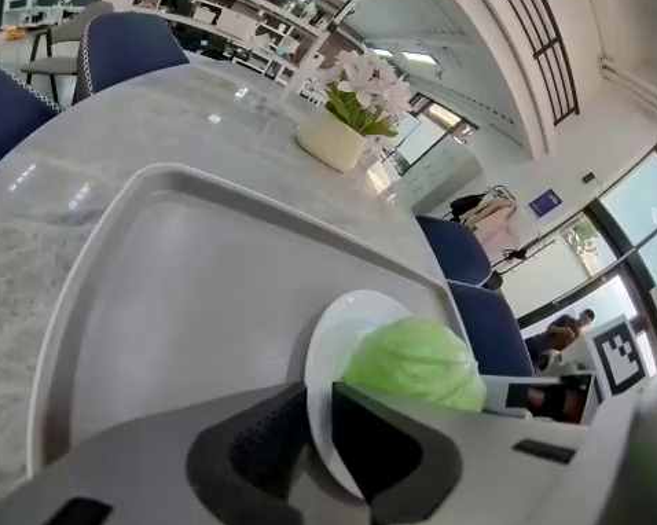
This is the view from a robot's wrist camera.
Straight-line distance, the tray located at column 157, row 282 to the dish located at column 333, row 338: 10.7 centimeters.
The estimated distance from the point at column 380, row 142 to the point at column 165, row 209 is 45.4 centimeters.
The z-distance from the camera to the dish located at column 333, row 338 is 12.7 centimeters.
In the depth comparison of the tray located at column 157, row 282 and the point at column 227, row 268, the closer one is the tray located at column 157, row 282.
The segment joining the point at column 404, row 166 and the point at column 140, row 323 has a length of 555.1 centimeters.
The point at column 395, row 160 lies at a distance from the point at column 227, row 268 of about 585.0 centimeters.
